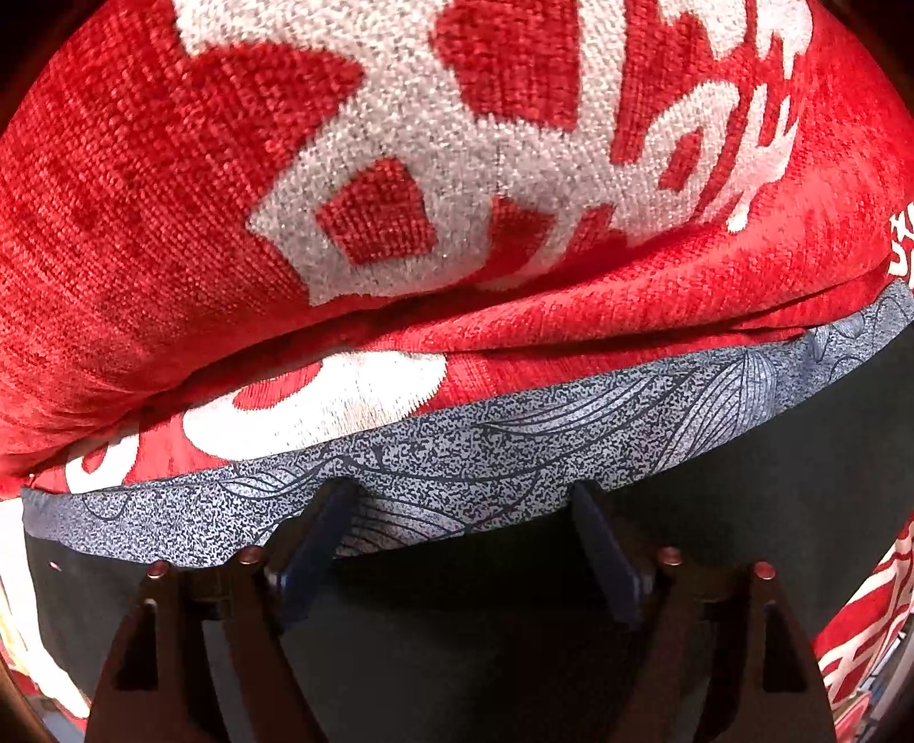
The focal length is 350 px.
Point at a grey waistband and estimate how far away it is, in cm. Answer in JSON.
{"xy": [493, 463], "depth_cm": 12.0}
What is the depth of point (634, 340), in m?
0.127
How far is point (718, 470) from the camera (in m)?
0.119
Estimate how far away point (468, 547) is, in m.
0.115
